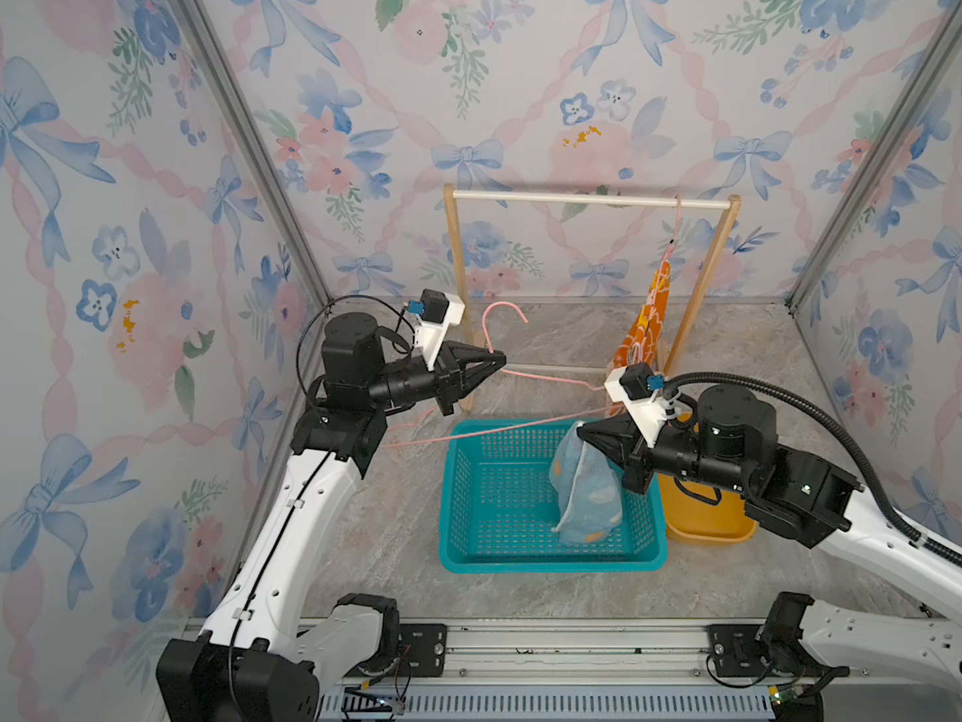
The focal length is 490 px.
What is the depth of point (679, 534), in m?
0.81
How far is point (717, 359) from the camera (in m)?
1.13
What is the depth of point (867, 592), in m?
0.82
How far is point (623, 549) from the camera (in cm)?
85.8
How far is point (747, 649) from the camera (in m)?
0.75
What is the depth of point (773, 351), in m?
1.15
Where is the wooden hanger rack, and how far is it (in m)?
(455, 220), 0.780 m
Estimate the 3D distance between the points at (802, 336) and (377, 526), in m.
1.07
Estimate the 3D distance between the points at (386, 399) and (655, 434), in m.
0.32
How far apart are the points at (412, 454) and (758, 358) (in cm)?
79.2
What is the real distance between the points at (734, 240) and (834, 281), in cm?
24.1
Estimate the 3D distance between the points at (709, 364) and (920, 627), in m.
0.64
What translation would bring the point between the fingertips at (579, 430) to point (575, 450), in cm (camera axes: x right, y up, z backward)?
-0.4, -3.0, -2.3
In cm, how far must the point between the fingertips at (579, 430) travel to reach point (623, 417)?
6.6
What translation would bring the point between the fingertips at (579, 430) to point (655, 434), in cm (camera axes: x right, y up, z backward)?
8.0, 0.7, 6.9
